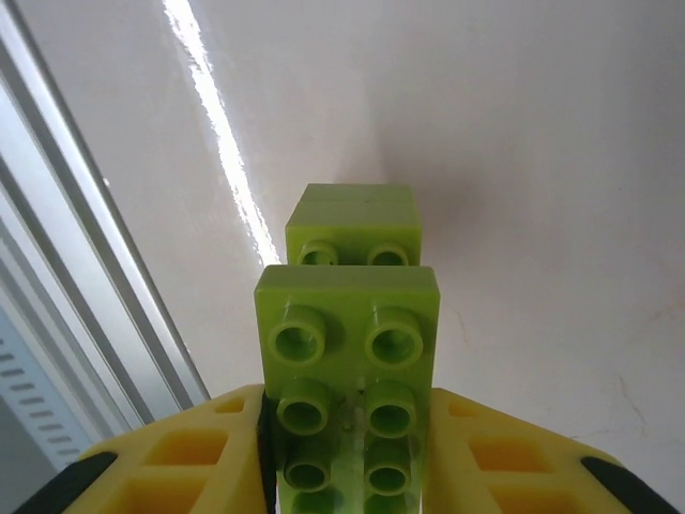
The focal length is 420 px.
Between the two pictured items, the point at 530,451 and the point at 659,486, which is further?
the point at 659,486

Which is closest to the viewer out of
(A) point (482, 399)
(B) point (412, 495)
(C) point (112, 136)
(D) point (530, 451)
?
(D) point (530, 451)

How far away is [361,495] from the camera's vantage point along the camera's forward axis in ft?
0.295

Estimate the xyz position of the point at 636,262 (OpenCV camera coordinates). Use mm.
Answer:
(130, 3, 183)

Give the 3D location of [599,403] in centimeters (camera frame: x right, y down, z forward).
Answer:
(13.5, 7.6, 21.7)

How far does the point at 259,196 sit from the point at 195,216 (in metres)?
0.033

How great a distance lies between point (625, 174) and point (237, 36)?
0.163 m

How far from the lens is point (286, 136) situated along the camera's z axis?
17.5 centimetres

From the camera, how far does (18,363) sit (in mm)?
247

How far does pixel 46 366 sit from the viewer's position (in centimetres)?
24.6

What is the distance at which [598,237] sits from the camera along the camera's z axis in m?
0.180

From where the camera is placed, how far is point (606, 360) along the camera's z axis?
205 millimetres

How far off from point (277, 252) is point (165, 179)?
0.197ft

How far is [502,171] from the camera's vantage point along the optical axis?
173 millimetres

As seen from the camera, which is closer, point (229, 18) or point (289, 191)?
point (229, 18)

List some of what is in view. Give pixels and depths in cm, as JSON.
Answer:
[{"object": "lime green brick", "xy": [348, 343], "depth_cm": 7.7}]

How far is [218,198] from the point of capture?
19.0cm

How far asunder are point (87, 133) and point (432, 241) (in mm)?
160
